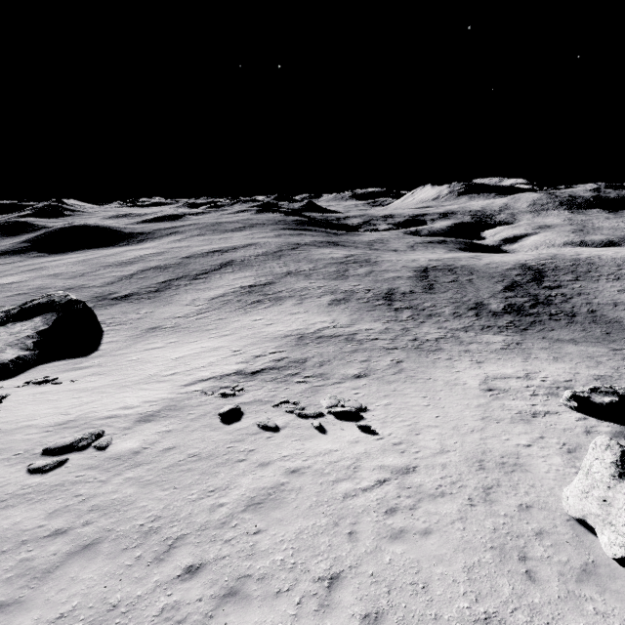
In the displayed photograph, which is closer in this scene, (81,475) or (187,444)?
(81,475)

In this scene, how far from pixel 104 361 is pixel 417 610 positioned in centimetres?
2943

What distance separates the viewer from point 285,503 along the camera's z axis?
30.8 feet

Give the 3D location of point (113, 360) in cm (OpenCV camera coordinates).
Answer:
(-1744, 424, 2742)

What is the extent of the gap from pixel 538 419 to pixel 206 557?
1590 centimetres

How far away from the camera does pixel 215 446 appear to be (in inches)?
496

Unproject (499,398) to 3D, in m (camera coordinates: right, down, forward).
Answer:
(10.79, 4.99, 18.03)

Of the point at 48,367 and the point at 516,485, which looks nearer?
the point at 516,485

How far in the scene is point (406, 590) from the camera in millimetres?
6828

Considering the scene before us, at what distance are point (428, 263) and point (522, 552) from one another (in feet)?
200

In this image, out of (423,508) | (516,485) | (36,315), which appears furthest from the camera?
(36,315)

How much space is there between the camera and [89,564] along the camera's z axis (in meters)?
7.45

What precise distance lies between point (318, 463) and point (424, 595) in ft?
17.0

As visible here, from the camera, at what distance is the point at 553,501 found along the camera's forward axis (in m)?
9.48

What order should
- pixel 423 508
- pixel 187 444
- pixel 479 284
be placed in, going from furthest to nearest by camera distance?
pixel 479 284 → pixel 187 444 → pixel 423 508

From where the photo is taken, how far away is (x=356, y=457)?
1177 centimetres

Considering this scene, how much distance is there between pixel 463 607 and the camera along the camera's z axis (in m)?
6.48

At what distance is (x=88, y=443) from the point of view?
500 inches

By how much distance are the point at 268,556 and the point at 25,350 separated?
33.6 meters

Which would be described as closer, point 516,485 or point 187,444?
point 516,485

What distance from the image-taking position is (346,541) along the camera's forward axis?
8.05 metres

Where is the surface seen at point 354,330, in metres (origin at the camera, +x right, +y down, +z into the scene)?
(4.18, 1.82, 31.50)

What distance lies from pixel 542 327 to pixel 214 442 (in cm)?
3759
